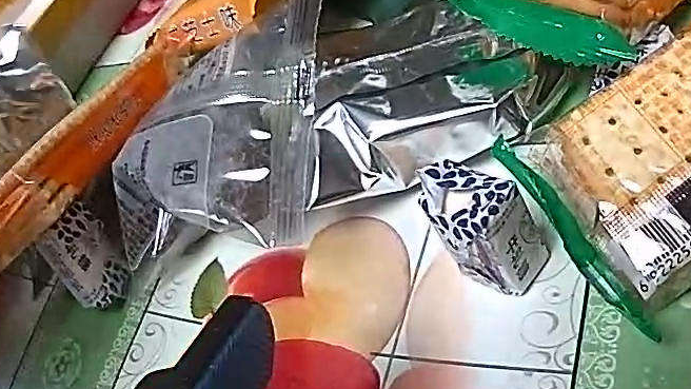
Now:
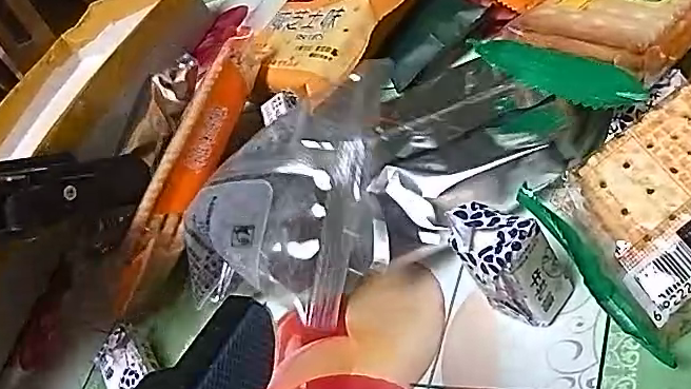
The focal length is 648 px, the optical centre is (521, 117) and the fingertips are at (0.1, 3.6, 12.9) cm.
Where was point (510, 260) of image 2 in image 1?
[486, 225]
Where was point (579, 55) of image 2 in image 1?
[561, 7]
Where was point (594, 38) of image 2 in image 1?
out of view
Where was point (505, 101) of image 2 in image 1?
[470, 49]
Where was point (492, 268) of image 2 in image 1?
[466, 233]
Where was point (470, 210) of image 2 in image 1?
[443, 168]
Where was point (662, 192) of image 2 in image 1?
[650, 152]
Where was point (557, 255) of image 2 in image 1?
[535, 219]
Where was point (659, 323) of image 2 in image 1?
[645, 294]
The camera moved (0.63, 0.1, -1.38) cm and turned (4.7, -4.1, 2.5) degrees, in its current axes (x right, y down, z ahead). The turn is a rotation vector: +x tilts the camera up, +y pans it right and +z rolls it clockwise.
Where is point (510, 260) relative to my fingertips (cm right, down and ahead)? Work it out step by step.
Same point in image 1: (486, 225)
Lens distortion: small
With the camera's turn undone = (486, 225) rotated by (-4.7, 4.1, -2.5) degrees = (538, 281)
Shift in x = 538 - 510 = 28 px
Pixels from centre = 538 - 521 = 17 px
Depth = (focal length * move right - pixels from centre * move ahead) / shift = (648 * 0.63 - 17 * (-1.38)) / 28 = (408.24 - (-23.46)) / 28 = 431.7 / 28 = 15.4 cm
Right of the camera = (x - centre x) * depth / focal length = (510 - 521) * 15.4 / 648 = -0.3 cm
Down from the camera = (y - centre y) * depth / focal length = (260 - 117) * 15.4 / 648 = 3.4 cm
From the fingertips = (right, down, depth) - fingertips = (-0.3, 3.4, 15.4) - (0.1, 3.6, 12.9) = (-0.4, -0.2, 2.5) cm
Between the fingers? no
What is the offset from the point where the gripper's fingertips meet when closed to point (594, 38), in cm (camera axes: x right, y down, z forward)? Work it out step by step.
Same point in image 1: out of view, so can't triangulate
Estimated depth: about 19.0 cm
Right of the camera = (x - centre x) * depth / focal length = (594 - 521) * 19.0 / 648 = 2.1 cm
Down from the camera = (y - centre y) * depth / focal length = (38 - 117) * 19.0 / 648 = -2.3 cm
From the fingertips = (right, down, depth) - fingertips = (2.1, -2.3, 19.0) - (0.1, 3.6, 12.9) = (2.0, -5.9, 6.1) cm
Between the fingers? no
